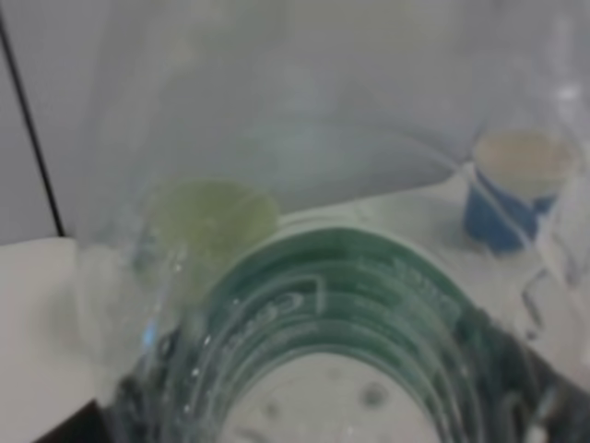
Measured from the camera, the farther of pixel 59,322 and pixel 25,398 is pixel 59,322.
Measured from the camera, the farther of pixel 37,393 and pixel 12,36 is pixel 12,36.
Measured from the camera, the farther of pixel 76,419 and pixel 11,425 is pixel 11,425.
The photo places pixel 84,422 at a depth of 8.2 cm.
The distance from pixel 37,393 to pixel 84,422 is 24.5 cm.
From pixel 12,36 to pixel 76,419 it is 34.8 cm.
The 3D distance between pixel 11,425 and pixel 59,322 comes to 7.5 cm.
